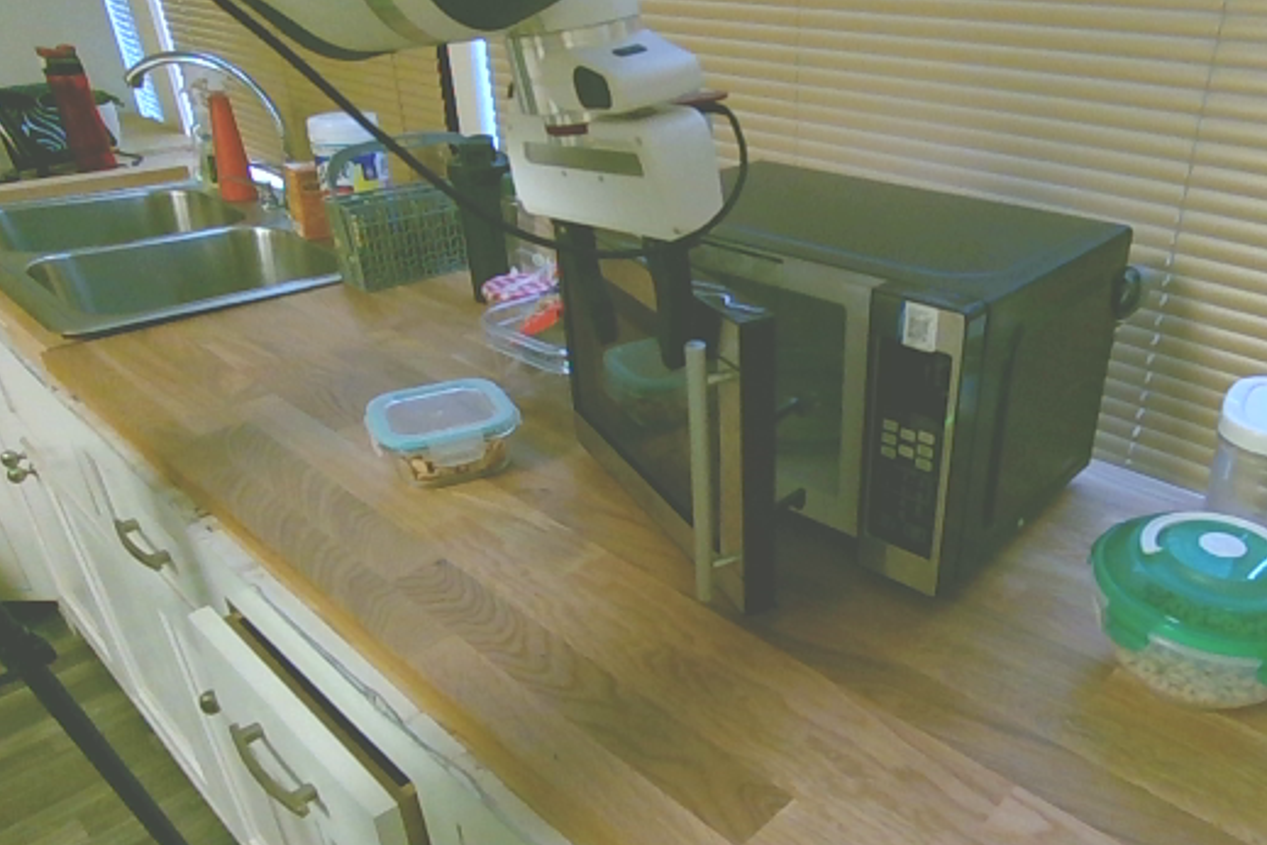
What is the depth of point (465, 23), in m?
0.500
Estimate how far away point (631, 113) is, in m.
0.559
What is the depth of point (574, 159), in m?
0.639
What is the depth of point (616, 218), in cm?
63.0
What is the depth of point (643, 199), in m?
0.598
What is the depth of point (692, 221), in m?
0.582
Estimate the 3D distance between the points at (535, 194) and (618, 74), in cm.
17.0
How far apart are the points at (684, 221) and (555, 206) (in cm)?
14.5
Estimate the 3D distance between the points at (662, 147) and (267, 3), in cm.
22.9
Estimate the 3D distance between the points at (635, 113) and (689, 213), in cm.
6.4
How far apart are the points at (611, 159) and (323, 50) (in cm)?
17.6
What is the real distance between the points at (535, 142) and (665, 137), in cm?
15.1
